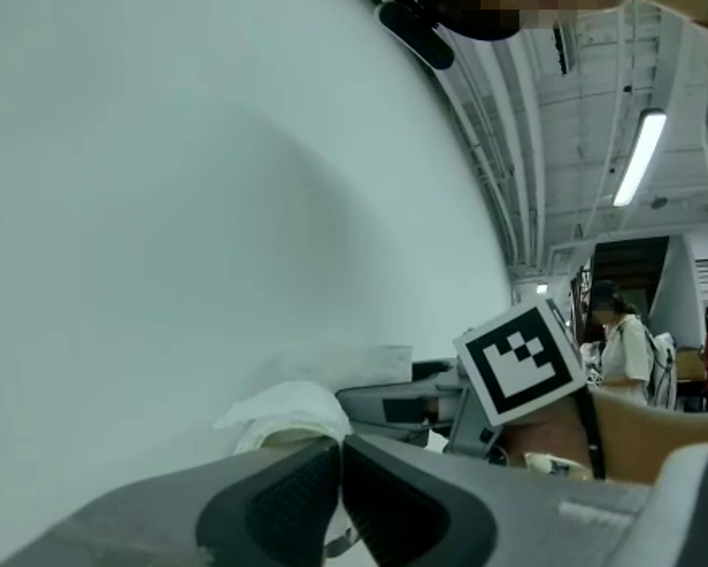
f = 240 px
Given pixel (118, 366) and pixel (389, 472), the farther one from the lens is pixel (118, 366).
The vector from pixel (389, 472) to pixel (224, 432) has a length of 161 mm.
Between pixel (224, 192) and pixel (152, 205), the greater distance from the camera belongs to pixel (224, 192).
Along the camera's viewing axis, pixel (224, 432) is 160 mm out.
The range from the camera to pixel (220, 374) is 166 mm.
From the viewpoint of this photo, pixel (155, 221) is 140 mm away.
